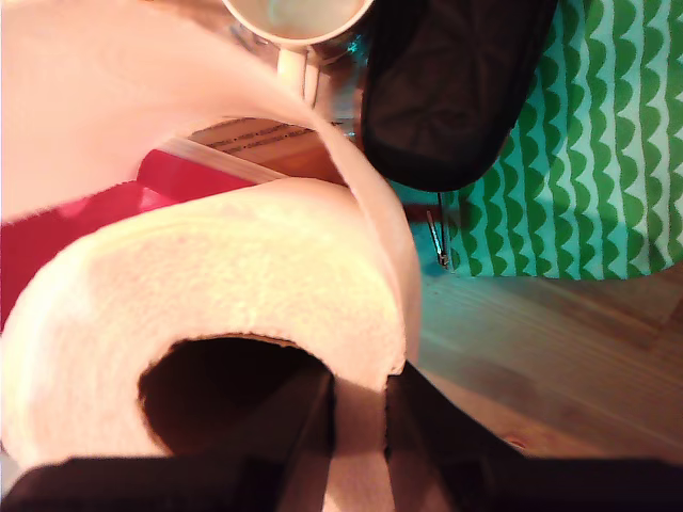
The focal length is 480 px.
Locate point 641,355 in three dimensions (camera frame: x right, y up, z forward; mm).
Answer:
(195, -65, 322)

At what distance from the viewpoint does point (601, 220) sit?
0.934 feet

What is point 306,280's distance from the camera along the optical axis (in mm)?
101

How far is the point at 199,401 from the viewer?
0.401 feet

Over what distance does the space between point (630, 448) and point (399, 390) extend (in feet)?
1.023

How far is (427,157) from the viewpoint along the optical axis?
0.834 ft

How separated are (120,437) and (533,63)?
24.2 centimetres

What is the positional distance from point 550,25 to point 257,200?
21.8cm

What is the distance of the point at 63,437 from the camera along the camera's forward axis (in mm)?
109

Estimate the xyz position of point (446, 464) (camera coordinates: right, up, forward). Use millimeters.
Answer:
(15, -31, 73)

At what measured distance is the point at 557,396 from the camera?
0.330 m

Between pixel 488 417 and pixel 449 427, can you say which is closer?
pixel 449 427

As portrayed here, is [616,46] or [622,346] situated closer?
[616,46]

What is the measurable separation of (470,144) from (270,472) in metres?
0.213

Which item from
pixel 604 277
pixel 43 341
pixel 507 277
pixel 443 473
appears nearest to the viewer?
pixel 443 473

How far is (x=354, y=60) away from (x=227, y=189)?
115mm

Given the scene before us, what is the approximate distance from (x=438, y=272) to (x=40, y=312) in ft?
0.831

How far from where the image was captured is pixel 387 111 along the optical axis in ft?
0.850

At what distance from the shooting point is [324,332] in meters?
0.105

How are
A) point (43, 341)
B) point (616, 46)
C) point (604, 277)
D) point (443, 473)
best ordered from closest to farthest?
1. point (443, 473)
2. point (43, 341)
3. point (616, 46)
4. point (604, 277)

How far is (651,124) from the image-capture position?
266 millimetres

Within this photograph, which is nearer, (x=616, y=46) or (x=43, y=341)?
(x=43, y=341)

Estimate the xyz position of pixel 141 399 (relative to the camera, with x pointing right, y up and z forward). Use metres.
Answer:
(-0.047, -0.032, 0.110)
